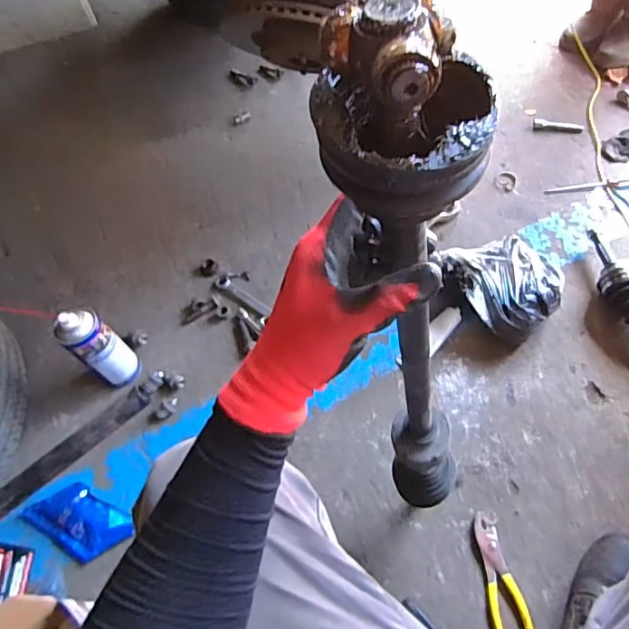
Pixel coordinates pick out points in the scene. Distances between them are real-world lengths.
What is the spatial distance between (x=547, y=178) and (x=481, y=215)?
0.198 metres

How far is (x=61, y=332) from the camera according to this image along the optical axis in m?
0.915

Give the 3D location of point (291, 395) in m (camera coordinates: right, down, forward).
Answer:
(-0.010, 0.047, 0.348)

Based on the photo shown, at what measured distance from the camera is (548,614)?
29.95 inches

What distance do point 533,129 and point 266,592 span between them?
1.164 metres

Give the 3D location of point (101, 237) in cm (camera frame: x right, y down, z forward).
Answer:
(-44.4, -17.9, 124.0)

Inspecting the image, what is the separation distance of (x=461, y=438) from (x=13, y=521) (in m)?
0.719

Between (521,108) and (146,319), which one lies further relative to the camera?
(521,108)

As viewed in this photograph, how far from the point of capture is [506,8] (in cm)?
156.1

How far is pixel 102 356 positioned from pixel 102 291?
0.907 ft

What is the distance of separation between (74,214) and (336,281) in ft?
3.596

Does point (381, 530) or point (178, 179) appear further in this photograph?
point (178, 179)

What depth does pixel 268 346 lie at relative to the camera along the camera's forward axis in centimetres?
34.8

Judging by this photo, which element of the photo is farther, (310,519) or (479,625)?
(479,625)

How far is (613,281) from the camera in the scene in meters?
0.925

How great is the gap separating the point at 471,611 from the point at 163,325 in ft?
2.419

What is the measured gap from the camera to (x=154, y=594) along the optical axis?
14.17 inches

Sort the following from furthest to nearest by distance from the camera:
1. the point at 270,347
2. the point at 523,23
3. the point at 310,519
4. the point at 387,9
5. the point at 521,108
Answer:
the point at 523,23 → the point at 521,108 → the point at 310,519 → the point at 270,347 → the point at 387,9

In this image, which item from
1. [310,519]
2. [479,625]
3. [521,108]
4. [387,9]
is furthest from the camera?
[521,108]

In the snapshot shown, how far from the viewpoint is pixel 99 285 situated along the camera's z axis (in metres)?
1.204

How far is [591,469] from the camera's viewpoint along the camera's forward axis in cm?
83.6

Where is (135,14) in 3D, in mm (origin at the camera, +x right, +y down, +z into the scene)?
(-552, -959, 1698)

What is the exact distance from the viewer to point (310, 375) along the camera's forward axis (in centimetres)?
33.5
